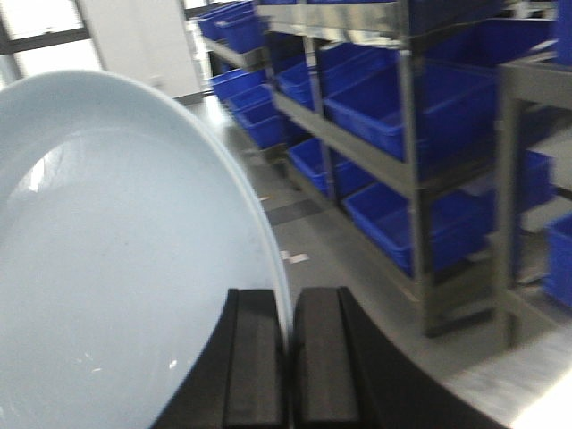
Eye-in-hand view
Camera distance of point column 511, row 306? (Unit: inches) The camera depth at point column 511, row 306 is 40.0 in.
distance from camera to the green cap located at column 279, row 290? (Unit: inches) I can't answer that: there isn't a green cap in the photo.
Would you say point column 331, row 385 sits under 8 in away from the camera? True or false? true
